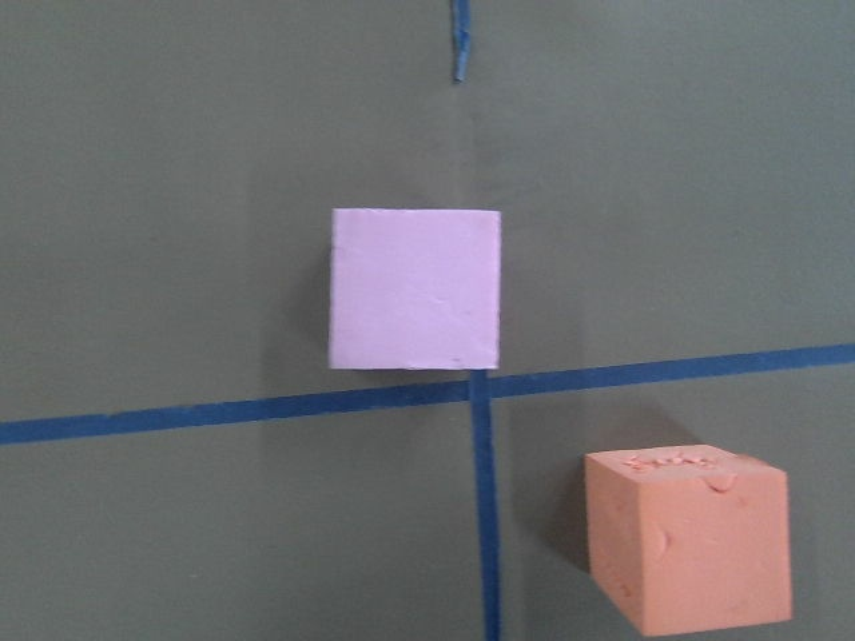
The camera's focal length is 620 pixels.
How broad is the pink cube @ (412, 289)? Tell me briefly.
roughly 62 mm

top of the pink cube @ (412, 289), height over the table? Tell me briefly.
Its top is 60 mm up.

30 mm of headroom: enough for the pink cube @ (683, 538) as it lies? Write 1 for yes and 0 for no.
0

